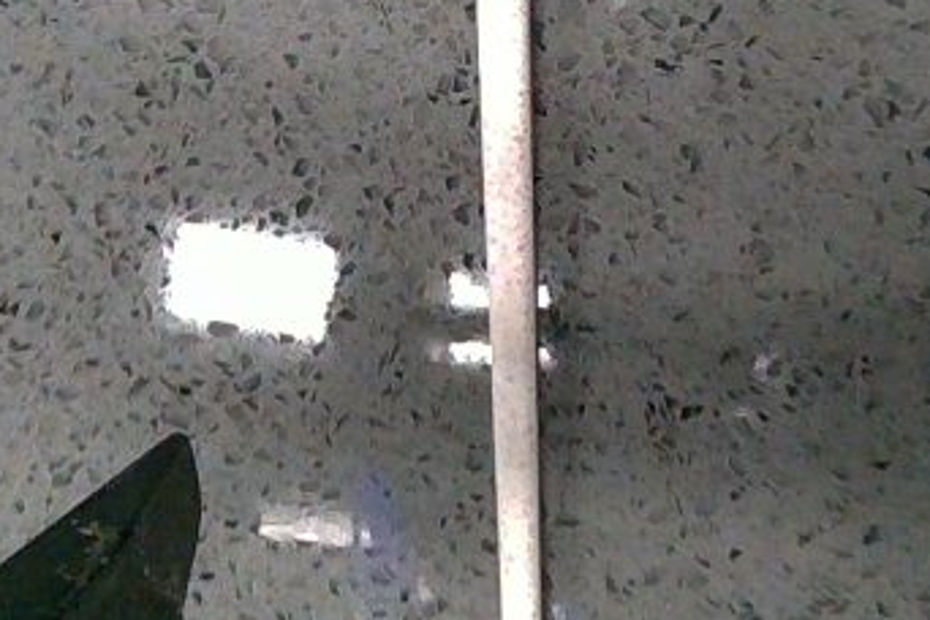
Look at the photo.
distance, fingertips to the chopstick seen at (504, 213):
5 cm
